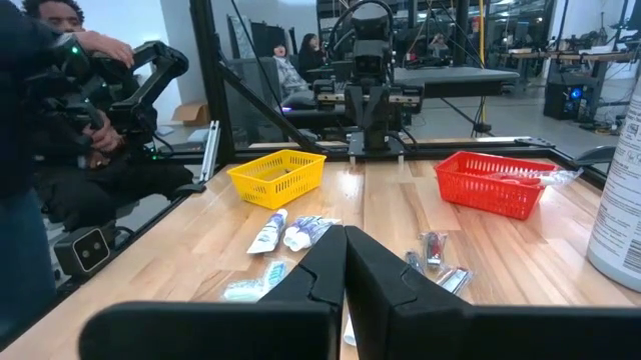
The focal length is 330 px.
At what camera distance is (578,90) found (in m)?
4.02

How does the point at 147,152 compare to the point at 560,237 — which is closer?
the point at 560,237

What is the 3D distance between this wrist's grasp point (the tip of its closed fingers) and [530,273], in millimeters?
340

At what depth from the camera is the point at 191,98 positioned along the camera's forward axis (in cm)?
564.6

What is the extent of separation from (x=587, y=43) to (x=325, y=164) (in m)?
4.90

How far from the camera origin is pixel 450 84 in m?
1.01

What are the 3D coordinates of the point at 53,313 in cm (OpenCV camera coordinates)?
(-28.3, 14.0, 34.2)

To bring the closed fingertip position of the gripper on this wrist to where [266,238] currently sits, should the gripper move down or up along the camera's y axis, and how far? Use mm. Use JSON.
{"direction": "down", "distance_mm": 55}

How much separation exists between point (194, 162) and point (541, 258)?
2.387 ft

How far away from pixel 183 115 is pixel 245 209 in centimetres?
560.7

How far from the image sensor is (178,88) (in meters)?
5.61

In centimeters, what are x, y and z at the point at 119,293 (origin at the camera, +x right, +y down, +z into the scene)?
(-22.6, 12.6, 36.5)

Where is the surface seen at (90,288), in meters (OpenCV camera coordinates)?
(-0.268, 0.125, 0.378)

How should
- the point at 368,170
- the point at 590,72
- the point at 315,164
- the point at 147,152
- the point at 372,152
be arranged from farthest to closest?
the point at 590,72 > the point at 147,152 > the point at 372,152 > the point at 368,170 > the point at 315,164

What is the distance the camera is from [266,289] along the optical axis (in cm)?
33.9

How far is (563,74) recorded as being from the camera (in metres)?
4.11

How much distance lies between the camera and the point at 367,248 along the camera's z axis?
85 mm

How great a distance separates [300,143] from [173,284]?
45.2cm

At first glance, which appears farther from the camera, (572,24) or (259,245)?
(572,24)

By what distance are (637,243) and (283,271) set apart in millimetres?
351

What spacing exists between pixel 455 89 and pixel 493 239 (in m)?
0.73

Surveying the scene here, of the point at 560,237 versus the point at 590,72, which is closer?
the point at 560,237

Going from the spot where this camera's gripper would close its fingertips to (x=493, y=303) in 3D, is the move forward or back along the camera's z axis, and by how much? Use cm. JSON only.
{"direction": "forward", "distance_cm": 20.7}

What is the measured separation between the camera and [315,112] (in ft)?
3.44

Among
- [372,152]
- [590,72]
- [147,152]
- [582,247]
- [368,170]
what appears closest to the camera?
[582,247]

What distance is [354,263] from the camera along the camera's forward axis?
8.5cm

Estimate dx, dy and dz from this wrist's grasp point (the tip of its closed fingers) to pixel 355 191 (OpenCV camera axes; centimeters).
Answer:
(5.6, -0.2, 48.4)
